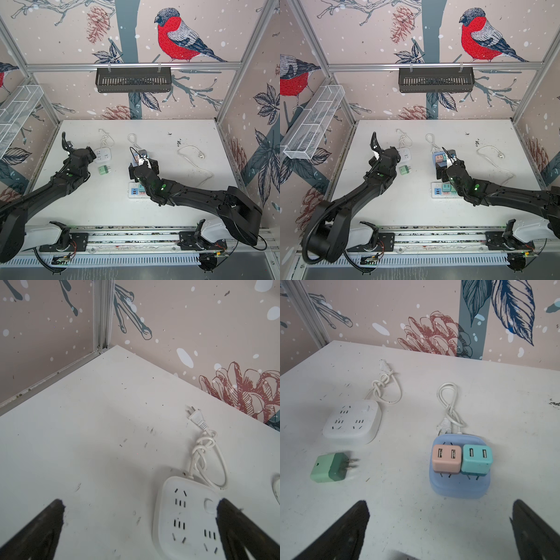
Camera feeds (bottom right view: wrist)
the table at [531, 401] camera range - 350 millimeters.
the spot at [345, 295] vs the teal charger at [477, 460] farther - The spot at [345, 295].
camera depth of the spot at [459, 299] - 427 millimeters.
